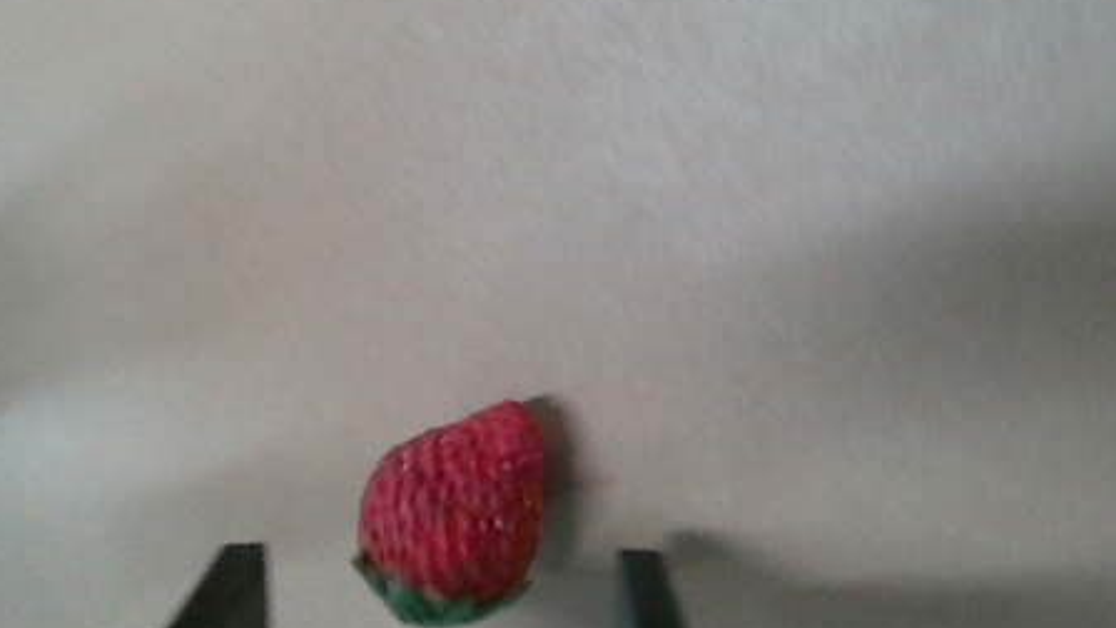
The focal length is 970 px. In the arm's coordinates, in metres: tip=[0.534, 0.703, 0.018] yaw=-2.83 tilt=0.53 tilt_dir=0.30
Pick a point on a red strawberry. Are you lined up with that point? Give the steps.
Red strawberry: pixel (449, 504)
Going straight down, the gripper lands at: (446, 596)
Offset right in the picture ≈ 0.004 m
Offset up in the picture ≈ 0.018 m
Picture right, in the arm's axes = (cos(yaw), sin(yaw)) = (cos(-2.83), sin(-2.83)) = (-0.952, -0.307)
Picture up, in the arm's axes = (-sin(yaw), cos(yaw)) = (0.307, -0.952)
Move = offset right × picture right + offset up × picture up = 0.004 × (-0.952, -0.307) + 0.018 × (0.307, -0.952) = (0.002, -0.018) m
Target = tip + move = (0.534, 0.703) + (0.002, -0.018) = (0.536, 0.685) m
Distance to move = √(0.002² + (-0.018)²) = 0.018 m
Lined up (within 0.02 m)? 0.018 < 0.02, so yes
